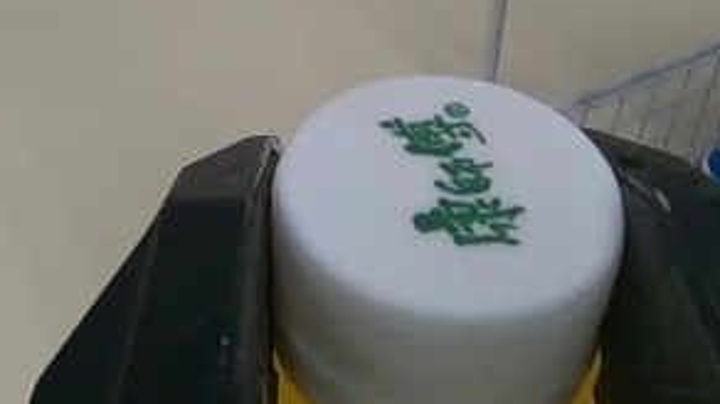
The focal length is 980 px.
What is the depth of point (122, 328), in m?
0.067
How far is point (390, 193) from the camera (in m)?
0.083
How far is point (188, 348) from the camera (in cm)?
6.4
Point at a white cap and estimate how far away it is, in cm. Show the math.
Pixel: (447, 222)
Opposite edges: (274, 262), (617, 262)
Apparent span = 617 - 274 = 343 px
Actual span ≈ 2.7 cm
Depth = focal length · actual span / apparent span = 980 · 2.7 / 343 = 7.7 cm
